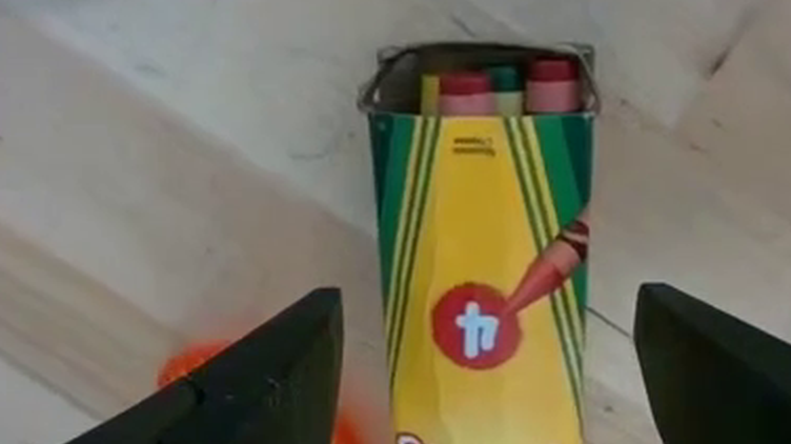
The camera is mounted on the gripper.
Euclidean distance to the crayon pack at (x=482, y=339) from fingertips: 5 mm.
